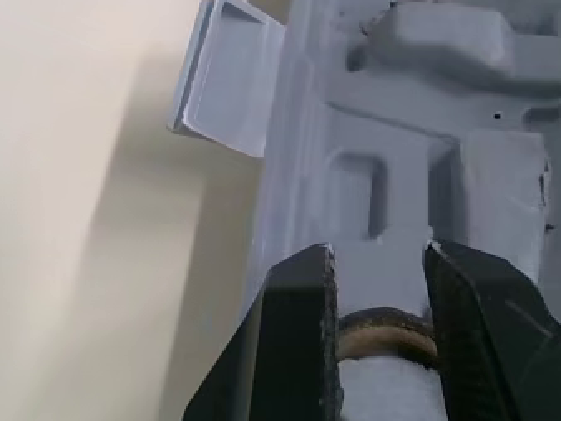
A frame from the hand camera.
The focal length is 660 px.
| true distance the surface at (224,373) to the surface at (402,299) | 6 cm |
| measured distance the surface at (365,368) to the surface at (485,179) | 5 cm |
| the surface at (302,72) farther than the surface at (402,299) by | 3 cm |
